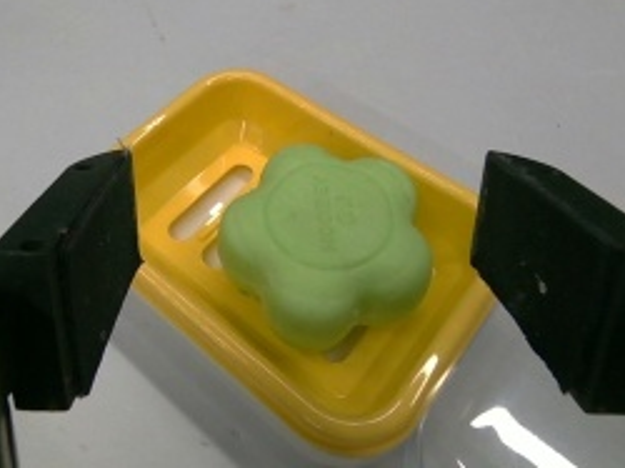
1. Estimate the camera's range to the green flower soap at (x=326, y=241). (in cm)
15.6 cm
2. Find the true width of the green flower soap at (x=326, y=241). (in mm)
59 mm
